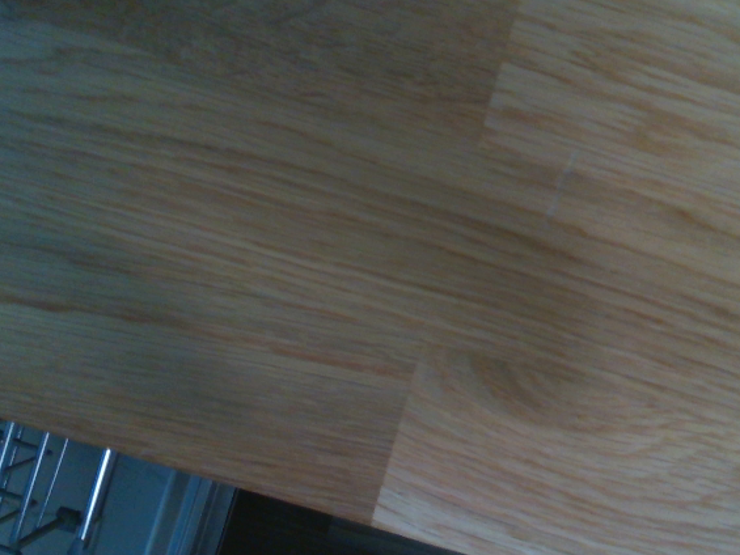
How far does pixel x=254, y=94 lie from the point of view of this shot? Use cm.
22.5 cm
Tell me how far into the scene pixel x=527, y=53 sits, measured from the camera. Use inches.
8.8 in
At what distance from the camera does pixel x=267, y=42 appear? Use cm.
22.5 cm
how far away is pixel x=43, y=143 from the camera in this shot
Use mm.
226 mm
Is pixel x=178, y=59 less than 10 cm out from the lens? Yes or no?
no
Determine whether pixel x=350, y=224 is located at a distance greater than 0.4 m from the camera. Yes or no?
no
